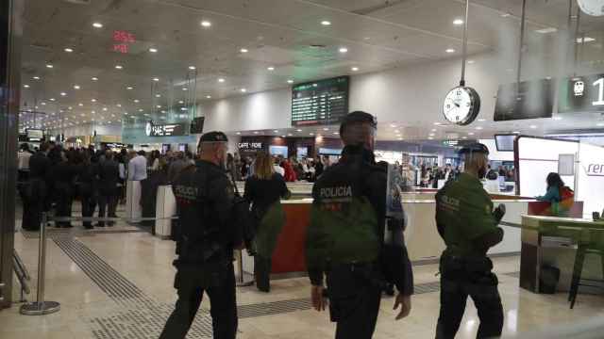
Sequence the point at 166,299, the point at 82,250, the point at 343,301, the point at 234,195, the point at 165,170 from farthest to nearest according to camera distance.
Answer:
the point at 165,170 → the point at 82,250 → the point at 166,299 → the point at 234,195 → the point at 343,301

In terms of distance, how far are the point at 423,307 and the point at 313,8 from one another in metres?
5.31

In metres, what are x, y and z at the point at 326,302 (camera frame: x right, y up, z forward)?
(0.12, -0.65, 2.48)

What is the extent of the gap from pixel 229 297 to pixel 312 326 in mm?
1817

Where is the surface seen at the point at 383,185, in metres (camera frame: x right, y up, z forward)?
(0.36, -0.07, 2.21)

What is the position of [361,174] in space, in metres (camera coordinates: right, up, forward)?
(0.26, -0.02, 2.23)

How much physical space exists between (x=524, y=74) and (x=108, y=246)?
8.15 m

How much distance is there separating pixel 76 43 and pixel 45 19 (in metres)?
2.05

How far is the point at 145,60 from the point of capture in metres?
13.5

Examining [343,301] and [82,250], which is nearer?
[343,301]

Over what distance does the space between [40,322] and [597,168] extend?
13.6 metres

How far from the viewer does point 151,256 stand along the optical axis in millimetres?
7305

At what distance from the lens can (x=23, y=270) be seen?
5082 mm

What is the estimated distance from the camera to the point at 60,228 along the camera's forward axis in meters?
9.59

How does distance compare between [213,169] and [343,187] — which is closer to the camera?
[343,187]

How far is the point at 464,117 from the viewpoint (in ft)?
25.1

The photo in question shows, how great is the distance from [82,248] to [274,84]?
32.8 ft

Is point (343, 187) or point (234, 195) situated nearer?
point (343, 187)

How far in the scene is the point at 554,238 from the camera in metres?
6.12

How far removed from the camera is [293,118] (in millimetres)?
16703

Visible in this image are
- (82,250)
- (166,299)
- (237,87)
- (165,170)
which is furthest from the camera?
(237,87)

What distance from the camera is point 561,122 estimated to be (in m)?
13.2

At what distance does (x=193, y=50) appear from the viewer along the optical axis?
39.3ft
